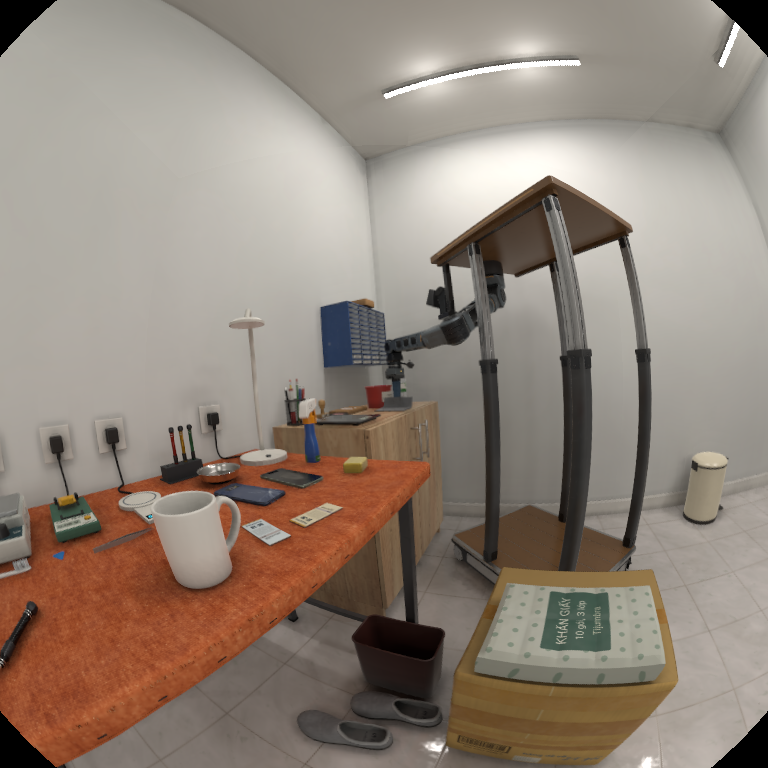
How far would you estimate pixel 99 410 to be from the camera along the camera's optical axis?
522 millimetres

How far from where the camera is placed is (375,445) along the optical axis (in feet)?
3.098

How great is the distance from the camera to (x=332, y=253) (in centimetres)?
154.4

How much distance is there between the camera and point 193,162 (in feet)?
2.371

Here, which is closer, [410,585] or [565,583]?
[565,583]

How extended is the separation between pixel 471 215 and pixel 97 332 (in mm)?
1984

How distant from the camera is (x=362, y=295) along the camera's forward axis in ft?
6.018

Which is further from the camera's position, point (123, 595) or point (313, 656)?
point (313, 656)

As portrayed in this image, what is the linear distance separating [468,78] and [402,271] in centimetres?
140.1

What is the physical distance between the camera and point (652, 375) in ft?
4.225

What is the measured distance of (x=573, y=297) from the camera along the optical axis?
2.231 feet

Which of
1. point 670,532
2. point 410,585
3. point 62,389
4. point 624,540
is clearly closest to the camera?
point 62,389

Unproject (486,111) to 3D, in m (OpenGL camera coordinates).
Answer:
(0.692, 1.840, -1.385)

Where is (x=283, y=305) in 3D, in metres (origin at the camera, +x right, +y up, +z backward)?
(-0.420, 0.328, -1.195)

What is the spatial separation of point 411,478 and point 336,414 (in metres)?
0.698

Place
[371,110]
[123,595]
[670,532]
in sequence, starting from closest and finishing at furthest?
[123,595], [670,532], [371,110]

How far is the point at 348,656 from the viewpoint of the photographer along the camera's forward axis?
0.756 m

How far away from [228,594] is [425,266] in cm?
193.5

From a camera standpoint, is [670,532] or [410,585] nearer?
[410,585]

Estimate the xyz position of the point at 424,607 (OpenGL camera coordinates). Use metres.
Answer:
(0.167, -0.921, -1.011)

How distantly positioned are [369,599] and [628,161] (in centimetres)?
287.6

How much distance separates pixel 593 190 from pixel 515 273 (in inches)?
34.48

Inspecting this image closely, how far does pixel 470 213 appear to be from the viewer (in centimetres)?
169.3
